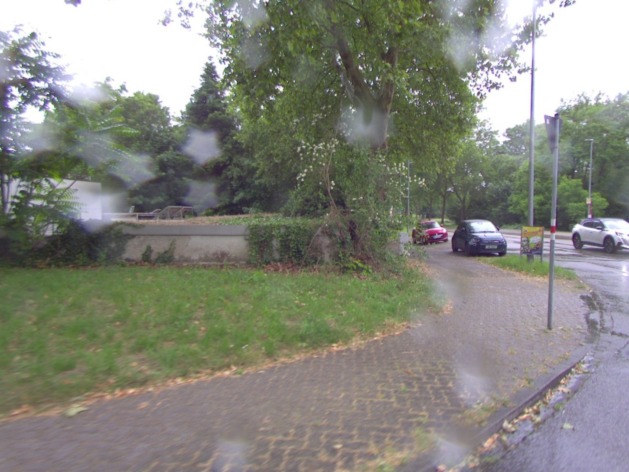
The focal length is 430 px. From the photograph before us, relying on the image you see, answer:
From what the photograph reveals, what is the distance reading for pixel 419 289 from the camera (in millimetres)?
8432

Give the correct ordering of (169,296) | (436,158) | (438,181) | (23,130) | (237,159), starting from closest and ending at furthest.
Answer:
(169,296), (23,130), (436,158), (237,159), (438,181)

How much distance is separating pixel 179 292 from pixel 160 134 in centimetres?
3516

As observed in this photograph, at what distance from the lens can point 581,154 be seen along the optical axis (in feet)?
154

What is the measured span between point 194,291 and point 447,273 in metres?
7.50

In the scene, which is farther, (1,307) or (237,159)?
(237,159)

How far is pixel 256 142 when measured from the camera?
30.2 meters

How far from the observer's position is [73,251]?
9.94 metres

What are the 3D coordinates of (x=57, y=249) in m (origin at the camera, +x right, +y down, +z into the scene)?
(-5.67, 0.28, 9.97)

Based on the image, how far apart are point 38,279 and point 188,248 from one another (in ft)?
10.4

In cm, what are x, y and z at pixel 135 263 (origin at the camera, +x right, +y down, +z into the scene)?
(-394, 58, 985)

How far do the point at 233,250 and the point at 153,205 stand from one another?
30906 mm

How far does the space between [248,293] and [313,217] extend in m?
4.15

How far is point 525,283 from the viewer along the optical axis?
9909mm

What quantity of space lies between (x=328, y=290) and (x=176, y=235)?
4358mm

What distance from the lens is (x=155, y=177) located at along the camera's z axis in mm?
40789

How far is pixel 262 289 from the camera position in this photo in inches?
280

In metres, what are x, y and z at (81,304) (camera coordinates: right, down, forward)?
(-3.02, 0.86, 5.88)

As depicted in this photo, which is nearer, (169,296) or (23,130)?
(169,296)

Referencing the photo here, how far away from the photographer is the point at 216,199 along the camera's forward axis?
3778 centimetres

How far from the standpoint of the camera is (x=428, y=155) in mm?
28303

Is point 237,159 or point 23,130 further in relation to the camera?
point 237,159

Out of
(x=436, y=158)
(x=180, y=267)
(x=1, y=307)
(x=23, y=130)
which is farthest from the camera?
(x=436, y=158)
